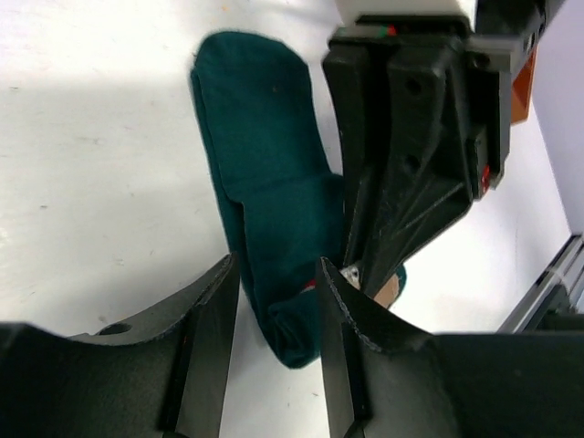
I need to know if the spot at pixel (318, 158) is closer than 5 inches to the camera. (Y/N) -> N.
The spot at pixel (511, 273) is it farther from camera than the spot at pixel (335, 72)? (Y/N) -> Y.
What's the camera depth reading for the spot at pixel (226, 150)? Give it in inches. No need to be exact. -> 8 inches.
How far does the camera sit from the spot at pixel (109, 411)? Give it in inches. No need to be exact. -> 2 inches.
